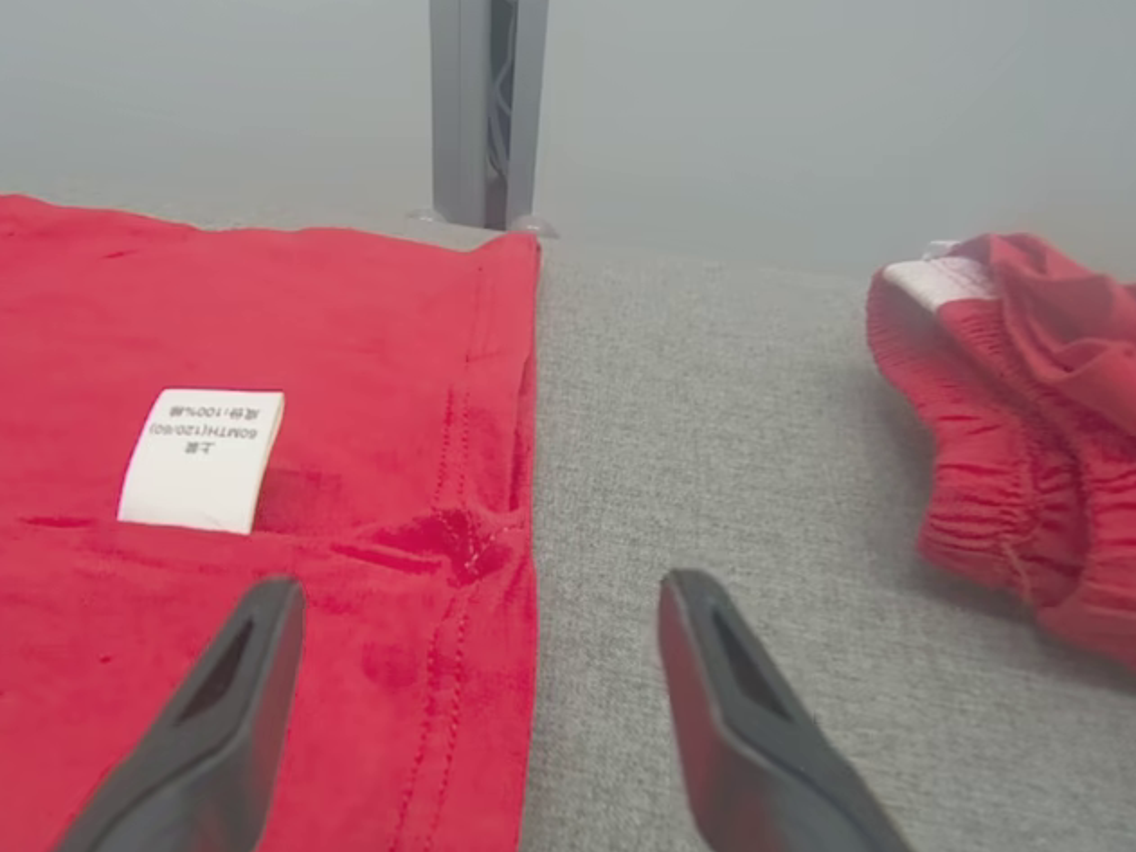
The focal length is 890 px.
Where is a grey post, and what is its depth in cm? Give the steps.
Location: (470, 2)
Endpoints: (431, 16), (548, 16)
Apparent size = 548 - 431 = 117 px
Physical size ≈ 7.1 cm
Depth = focal length × physical size / apparent size = 890 × 7.1 / 117 = 54.0 cm
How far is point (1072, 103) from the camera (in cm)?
49.1
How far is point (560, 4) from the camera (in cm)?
52.8
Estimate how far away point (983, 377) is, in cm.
19.3
